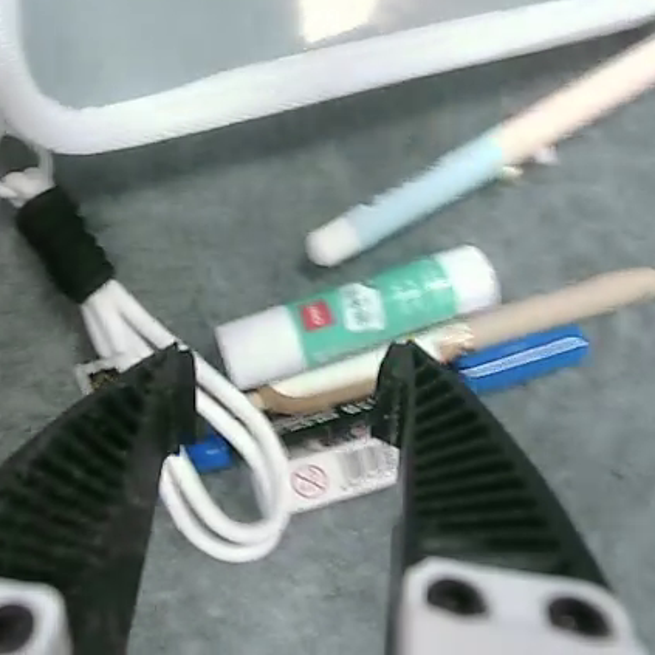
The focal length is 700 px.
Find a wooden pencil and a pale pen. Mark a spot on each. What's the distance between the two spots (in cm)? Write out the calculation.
Wooden pencil: at (564, 296), depth ≈ 21.9 cm
Pale pen: at (502, 152), depth ≈ 20.8 cm
Difference across the image ≈ 4.9 cm
Depth difference = 21.9 - 20.8 = 1.1 cm
Total distance = √(difference across the image² + depth difference²) = √(4.9² + 1.1²) = 5.0 cm
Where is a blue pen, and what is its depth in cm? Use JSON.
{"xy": [525, 358], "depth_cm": 21.3}
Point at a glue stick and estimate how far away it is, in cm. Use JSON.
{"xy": [363, 318], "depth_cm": 20.5}
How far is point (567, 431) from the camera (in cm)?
22.8
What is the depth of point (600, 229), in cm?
22.1
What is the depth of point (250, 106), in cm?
19.9
